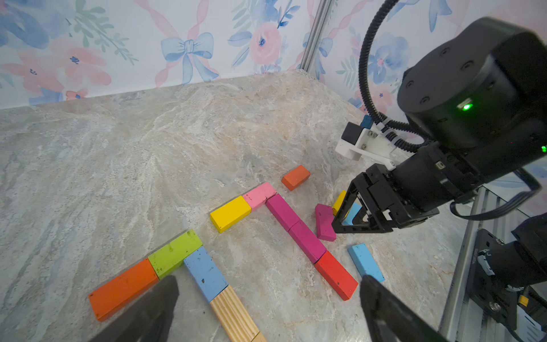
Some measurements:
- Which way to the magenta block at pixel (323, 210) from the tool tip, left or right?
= right
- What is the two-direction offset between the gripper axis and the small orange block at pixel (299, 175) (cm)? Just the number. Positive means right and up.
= (+6.1, -9.3)
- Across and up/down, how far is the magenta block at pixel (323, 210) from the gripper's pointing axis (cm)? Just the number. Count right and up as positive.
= (+10.0, -12.9)
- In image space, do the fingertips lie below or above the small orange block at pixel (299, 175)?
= below
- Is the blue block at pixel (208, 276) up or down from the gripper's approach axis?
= down
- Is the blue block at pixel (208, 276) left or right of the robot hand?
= left
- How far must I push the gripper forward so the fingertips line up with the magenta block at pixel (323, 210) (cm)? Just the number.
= 22.4
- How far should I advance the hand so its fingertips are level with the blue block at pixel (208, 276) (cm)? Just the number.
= 10.0
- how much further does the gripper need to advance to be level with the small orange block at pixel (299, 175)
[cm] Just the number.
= 28.9
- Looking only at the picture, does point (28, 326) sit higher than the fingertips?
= no
